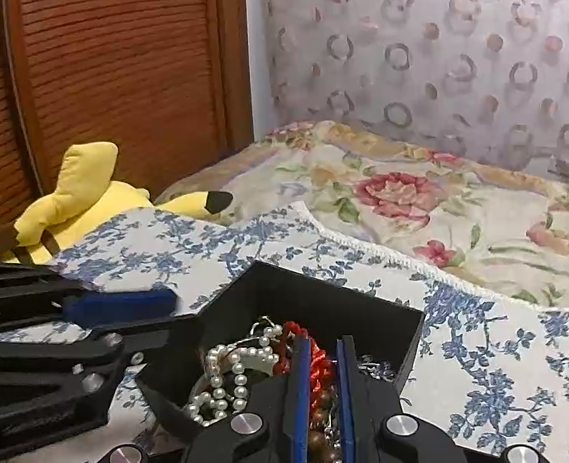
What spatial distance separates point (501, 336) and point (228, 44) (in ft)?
4.37

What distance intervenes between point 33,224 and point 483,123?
194.0 cm

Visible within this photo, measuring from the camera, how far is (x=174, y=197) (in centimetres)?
100.8

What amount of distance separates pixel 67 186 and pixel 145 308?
0.53 metres

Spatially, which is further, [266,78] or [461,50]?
[266,78]

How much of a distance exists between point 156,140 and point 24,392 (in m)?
1.11

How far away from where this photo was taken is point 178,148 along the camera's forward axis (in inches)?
47.30

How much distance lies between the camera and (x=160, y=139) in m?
1.13

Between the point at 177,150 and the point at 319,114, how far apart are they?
120.6 centimetres

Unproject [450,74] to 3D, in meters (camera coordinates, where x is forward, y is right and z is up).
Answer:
(1.719, 0.813, 0.800)

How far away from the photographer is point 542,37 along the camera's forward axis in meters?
1.38

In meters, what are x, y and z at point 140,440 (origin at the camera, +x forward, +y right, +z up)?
(0.219, -0.099, -0.136)

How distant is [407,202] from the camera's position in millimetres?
1033

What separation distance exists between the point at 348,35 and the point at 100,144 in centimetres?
165.9

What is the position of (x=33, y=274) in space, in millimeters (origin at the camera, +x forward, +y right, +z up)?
(166, -128, -20)

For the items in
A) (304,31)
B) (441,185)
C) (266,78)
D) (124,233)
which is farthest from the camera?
(266,78)

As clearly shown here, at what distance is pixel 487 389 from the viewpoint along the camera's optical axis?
0.750 feet

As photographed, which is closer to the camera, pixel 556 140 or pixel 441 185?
pixel 441 185

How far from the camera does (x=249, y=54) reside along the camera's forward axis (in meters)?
2.10

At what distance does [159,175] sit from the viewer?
3.802 ft

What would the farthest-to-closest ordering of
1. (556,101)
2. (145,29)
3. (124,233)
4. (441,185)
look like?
(556,101) → (441,185) → (145,29) → (124,233)

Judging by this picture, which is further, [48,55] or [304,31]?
[304,31]

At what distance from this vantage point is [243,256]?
1.275ft
